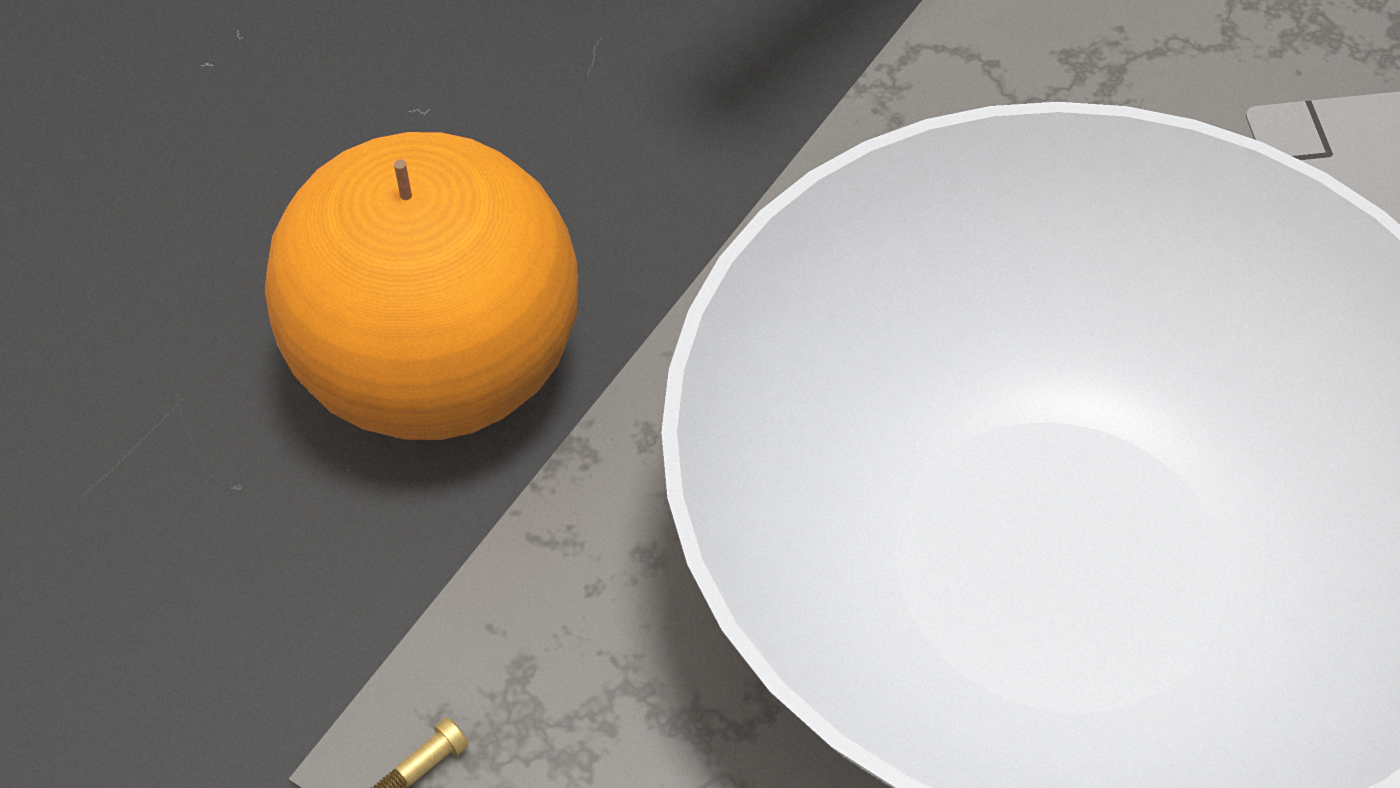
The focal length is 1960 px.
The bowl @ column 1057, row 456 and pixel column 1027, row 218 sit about 5.4 cm from each other.
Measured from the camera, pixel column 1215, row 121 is 50.4 cm away.
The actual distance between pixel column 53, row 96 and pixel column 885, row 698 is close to 27.2 cm.
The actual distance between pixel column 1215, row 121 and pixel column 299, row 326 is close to 24.1 cm.
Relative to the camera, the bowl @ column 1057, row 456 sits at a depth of 44.3 cm.
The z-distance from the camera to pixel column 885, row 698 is 40.1 cm.
